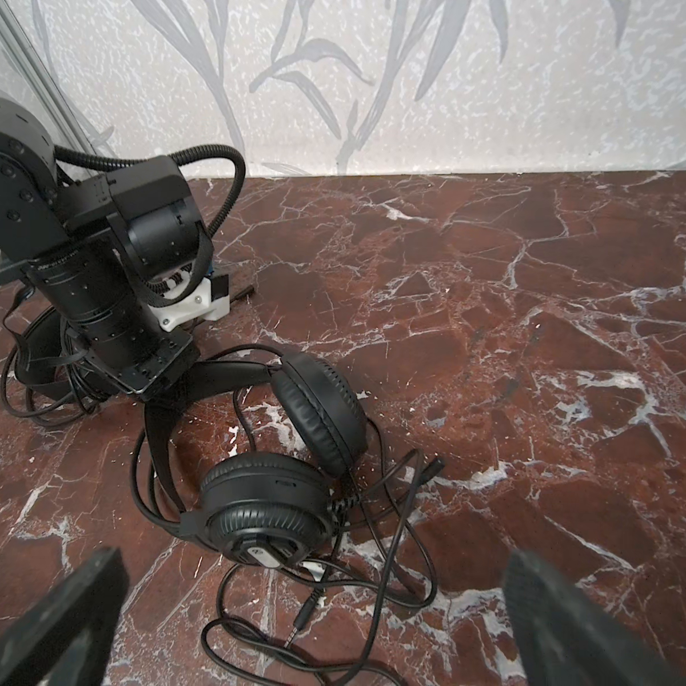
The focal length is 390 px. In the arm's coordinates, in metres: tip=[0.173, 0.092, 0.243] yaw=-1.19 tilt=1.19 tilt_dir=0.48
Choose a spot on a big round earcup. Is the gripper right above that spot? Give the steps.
Big round earcup: at (263, 491)
Where the gripper would land: (381, 653)
Gap right in the image ≈ -0.057 m
Gap up in the image ≈ 0.071 m
Image right, in the arm's axes = (cos(yaw), sin(yaw)) = (cos(-1.19), sin(-1.19)) = (0.372, -0.928)
Image up, in the arm's axes = (-sin(yaw), cos(yaw)) = (0.928, 0.372)
Move = gap right × image right + gap up × image up = -0.057 × (0.372, -0.928) + 0.071 × (0.928, 0.372) = (0.045, 0.079) m
Target = tip + move = (0.173, 0.092) + (0.045, 0.079) = (0.218, 0.171) m
Length of the move = √(0.045² + 0.079²) = 0.091 m
Lined up (within 0.02 m)? 0.091 ≥ 0.02, so no
